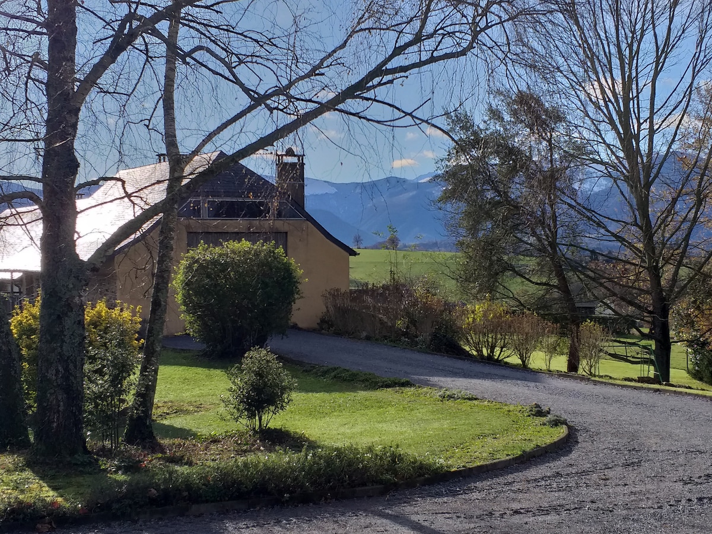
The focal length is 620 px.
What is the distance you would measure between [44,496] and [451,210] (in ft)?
52.0

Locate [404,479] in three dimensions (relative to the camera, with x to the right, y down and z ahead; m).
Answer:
(0.48, 2.09, 6.12)

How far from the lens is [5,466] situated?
6.32 metres

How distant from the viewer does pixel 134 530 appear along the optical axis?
15.7ft

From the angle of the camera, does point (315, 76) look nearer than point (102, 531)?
No

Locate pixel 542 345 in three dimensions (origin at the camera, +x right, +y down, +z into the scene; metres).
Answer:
(4.90, 2.07, 16.41)

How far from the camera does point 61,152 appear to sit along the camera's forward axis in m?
6.65

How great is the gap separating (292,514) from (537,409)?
5.56 m

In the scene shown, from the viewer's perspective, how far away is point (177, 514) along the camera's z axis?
205 inches

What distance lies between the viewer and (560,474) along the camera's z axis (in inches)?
260

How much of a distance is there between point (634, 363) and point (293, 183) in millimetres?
15389

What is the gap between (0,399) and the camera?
7254 mm

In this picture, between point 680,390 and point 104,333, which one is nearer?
point 104,333

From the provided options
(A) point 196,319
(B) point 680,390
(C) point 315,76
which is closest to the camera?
(C) point 315,76

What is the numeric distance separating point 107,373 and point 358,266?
70857 millimetres

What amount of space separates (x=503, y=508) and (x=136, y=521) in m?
3.09

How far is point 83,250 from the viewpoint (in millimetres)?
20266

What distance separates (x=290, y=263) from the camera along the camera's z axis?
52.6ft

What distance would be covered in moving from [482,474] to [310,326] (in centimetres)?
1710

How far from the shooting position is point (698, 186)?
1695 centimetres

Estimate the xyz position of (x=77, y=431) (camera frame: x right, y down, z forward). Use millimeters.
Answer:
(-2979, 1754, 6656)

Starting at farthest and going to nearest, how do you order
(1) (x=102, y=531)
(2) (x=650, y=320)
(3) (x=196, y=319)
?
(2) (x=650, y=320)
(3) (x=196, y=319)
(1) (x=102, y=531)

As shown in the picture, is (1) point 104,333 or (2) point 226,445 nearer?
(2) point 226,445
